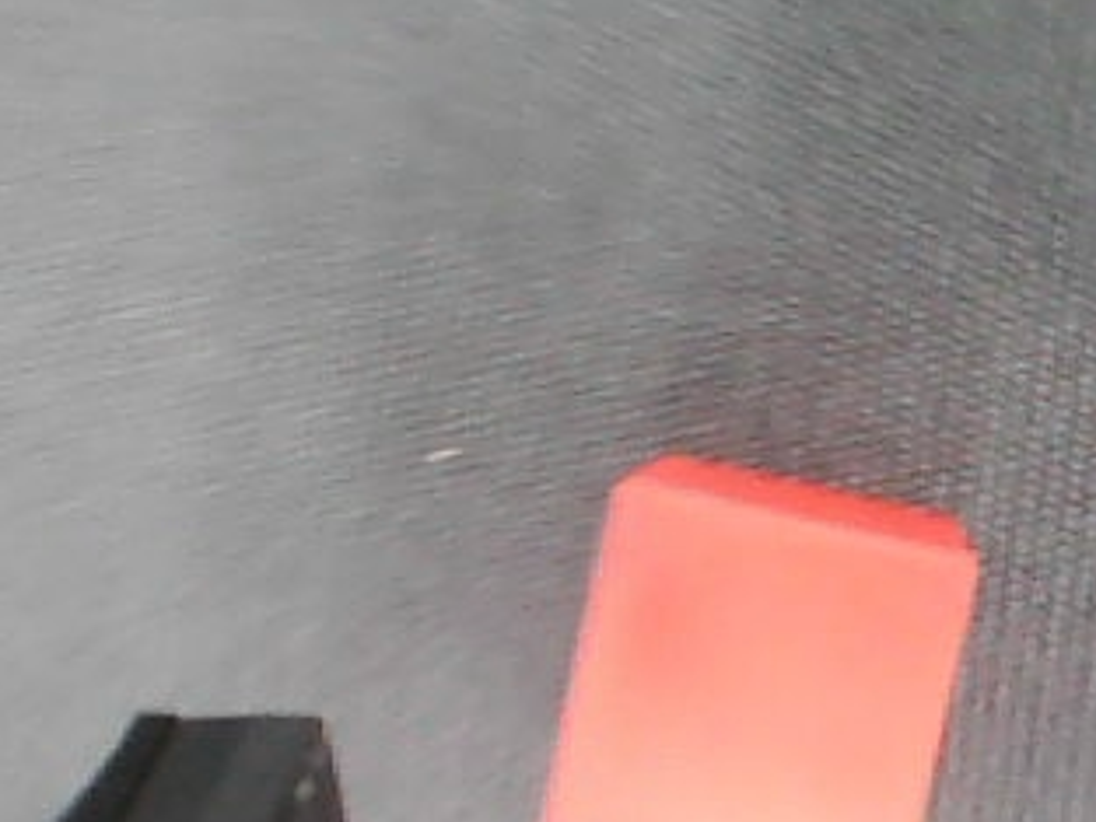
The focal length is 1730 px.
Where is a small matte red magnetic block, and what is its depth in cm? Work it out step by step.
Position in the image: (775, 620)
Edges: (578, 644), (944, 726)
Apparent size = √((944 − 578)² + (726 − 644)²) = 375 px
Real size ≈ 3.6 cm
Distance from the camera = focal length × real size ÷ apparent size = 1730 × 3.6 ÷ 375 = 16.6 cm
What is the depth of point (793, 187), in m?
0.192
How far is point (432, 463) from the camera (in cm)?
19.4
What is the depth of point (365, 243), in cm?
19.5
